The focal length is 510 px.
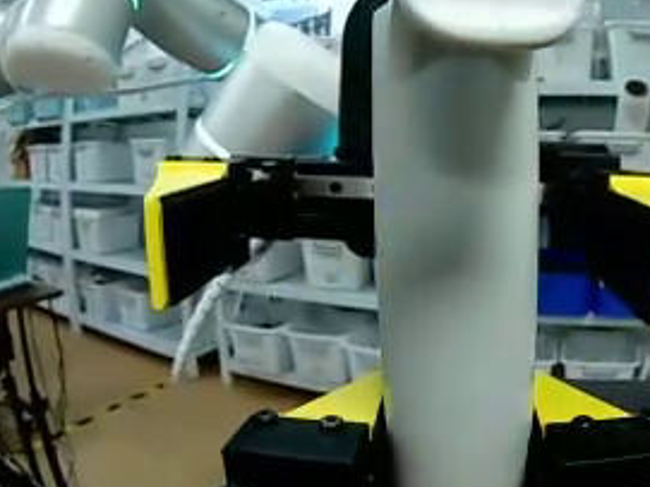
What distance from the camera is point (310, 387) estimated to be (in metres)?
2.220

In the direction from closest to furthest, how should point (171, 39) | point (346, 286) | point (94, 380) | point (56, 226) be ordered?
1. point (171, 39)
2. point (346, 286)
3. point (94, 380)
4. point (56, 226)

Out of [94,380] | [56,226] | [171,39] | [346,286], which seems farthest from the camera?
[56,226]

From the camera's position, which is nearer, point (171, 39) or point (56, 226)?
point (171, 39)

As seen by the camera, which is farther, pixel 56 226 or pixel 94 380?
pixel 56 226

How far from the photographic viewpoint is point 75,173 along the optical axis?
3.026 meters

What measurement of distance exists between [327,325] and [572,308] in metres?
1.098

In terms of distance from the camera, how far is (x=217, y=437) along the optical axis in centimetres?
194.4

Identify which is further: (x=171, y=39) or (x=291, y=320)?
(x=291, y=320)

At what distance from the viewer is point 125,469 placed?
1664 mm

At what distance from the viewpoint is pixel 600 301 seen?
155.0 cm

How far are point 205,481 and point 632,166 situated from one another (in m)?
1.823

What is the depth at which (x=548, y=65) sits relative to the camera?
65.42 inches

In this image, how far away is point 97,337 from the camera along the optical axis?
10.069 ft

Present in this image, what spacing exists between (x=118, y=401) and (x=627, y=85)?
2.490 metres

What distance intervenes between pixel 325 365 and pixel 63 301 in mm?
2211

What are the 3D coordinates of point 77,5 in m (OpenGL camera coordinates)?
(-0.244, 0.203, -0.394)

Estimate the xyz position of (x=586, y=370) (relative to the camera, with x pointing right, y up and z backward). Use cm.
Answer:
(94.3, -50.1, -166.9)

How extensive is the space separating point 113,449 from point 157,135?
6.411 feet

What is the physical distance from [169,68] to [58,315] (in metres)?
2.136

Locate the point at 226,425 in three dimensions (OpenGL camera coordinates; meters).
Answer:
(-0.450, -0.767, -2.043)

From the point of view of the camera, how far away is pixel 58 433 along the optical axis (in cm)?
174.0

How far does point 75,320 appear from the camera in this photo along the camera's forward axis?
3.147 meters
